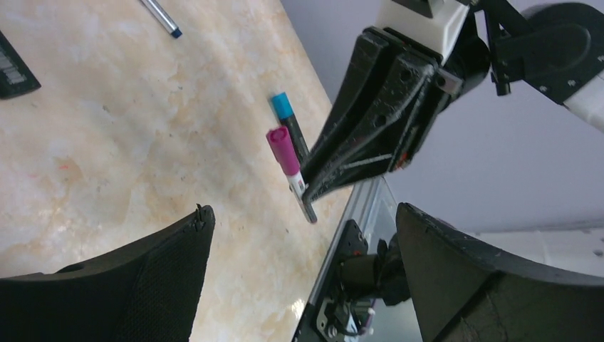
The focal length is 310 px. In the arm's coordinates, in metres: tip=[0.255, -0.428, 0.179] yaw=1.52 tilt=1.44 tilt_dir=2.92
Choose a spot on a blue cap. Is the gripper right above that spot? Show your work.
Blue cap: pixel (280, 101)
Going straight down, the gripper lands at: (137, 254)
Error right in the picture ≈ 0.129 m
Error up in the picture ≈ 0.229 m
Picture right, in the arm's axes = (cos(yaw), sin(yaw)) = (cos(1.52), sin(1.52)) = (0.051, 0.999)
Picture up, in the arm's axes = (-sin(yaw), cos(yaw)) = (-0.999, 0.051)
Move = error right × picture right + error up × picture up = 0.129 × (0.051, 0.999) + 0.229 × (-0.999, 0.051) = (-0.222, 0.141) m
Goal = tip + move = (0.255, -0.428) + (-0.222, 0.141) = (0.033, -0.287) m
Distance to move = √((-0.222)² + 0.141²) = 0.263 m
Lined up (within 0.02 m)? 0.263 ≥ 0.02, so no
